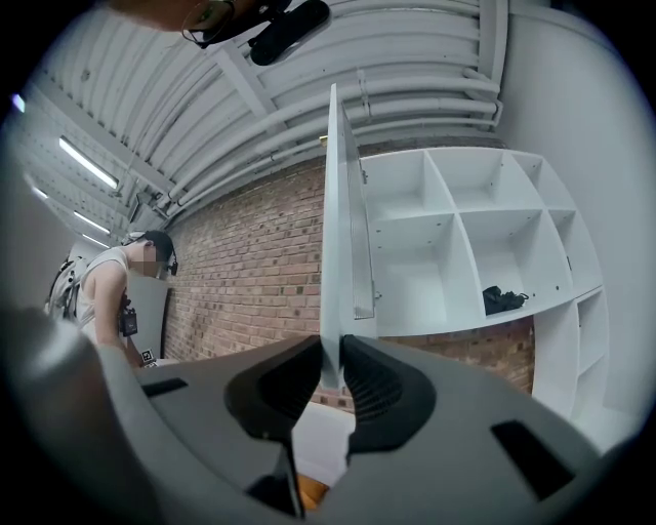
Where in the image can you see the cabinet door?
[338, 227]
